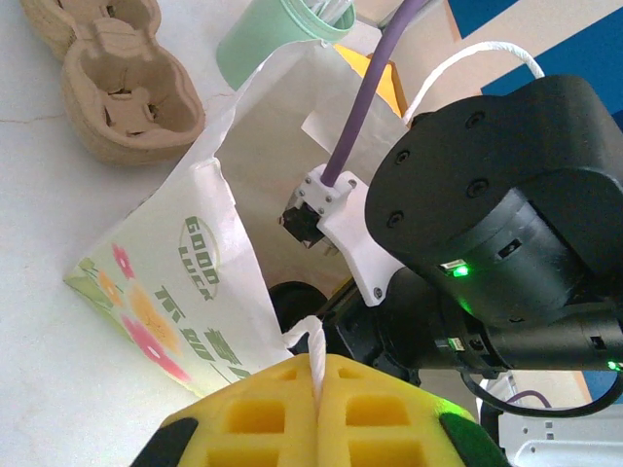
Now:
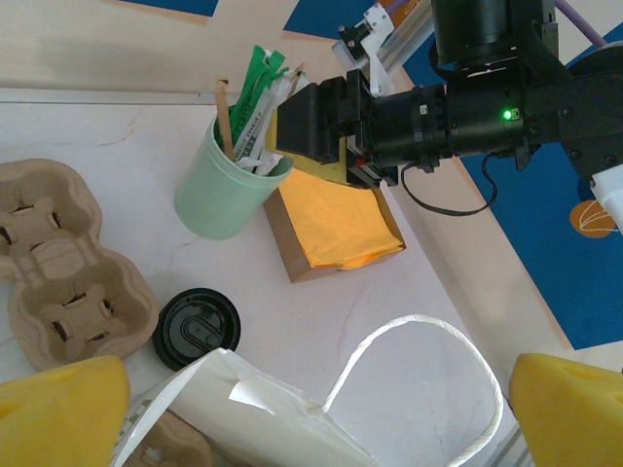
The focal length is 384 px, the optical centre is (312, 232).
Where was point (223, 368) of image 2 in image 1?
[312, 102]
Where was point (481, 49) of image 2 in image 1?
moved
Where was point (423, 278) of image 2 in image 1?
hidden
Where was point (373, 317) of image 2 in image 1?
hidden
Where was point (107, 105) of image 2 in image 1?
out of view
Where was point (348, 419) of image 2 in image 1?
hidden
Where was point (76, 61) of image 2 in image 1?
out of view
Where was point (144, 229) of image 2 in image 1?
[186, 66]
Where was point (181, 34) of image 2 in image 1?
out of view
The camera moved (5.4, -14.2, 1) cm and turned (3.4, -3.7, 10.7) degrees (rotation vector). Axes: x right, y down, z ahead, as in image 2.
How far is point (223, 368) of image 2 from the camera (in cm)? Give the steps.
In image 1: (312, 102)
Lens distortion: small
With the camera's turn undone = (312, 102) rotated by (-3.4, 3.7, -10.7) degrees = (315, 127)
Parallax in y = 127 − 368 = -241 px
Pixels from centre = 127 − 232 = -105 px
Depth = (focal length × move down − pixels from centre × move ahead) / parallax = (384 × (-14.2) − (-105) × 1) / (-241) = (-5452.8 − (-105)) / (-241) = -5347.8 / (-241) = 22.2 cm
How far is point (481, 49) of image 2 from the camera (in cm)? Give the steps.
In image 1: it moved, so can't triangulate
Depth ≈ 24.2 cm
